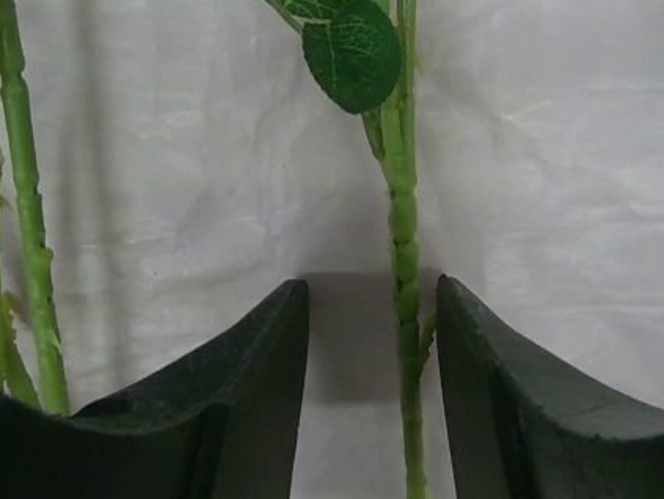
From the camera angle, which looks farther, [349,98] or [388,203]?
[388,203]

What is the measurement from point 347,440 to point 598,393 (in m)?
0.10

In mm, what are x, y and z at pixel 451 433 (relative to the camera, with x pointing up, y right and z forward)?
(-35, 23, 117)

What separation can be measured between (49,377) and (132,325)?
0.83 inches

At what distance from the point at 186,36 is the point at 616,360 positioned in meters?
0.13

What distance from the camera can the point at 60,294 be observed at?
15.4 cm

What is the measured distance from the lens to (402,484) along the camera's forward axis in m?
0.17

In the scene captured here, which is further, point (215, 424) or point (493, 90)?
point (493, 90)

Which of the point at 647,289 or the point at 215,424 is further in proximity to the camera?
the point at 647,289

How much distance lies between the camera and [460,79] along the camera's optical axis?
0.14 metres

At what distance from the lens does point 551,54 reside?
134 millimetres

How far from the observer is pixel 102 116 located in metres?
0.14

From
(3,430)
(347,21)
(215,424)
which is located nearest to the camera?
(3,430)

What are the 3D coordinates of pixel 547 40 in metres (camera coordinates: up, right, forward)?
(0.047, 0.048, 0.133)

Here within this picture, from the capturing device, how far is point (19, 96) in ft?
0.41

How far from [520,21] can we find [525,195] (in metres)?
0.04

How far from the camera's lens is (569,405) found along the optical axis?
0.07 metres

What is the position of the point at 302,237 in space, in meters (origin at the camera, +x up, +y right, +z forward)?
(0.003, -0.007, 0.149)

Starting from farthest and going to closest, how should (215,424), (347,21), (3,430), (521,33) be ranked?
(521,33) > (347,21) > (215,424) > (3,430)

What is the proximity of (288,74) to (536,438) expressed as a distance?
0.10 m

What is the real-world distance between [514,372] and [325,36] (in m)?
0.07

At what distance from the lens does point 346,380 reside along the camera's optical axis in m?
0.16

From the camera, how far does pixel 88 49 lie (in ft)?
0.45
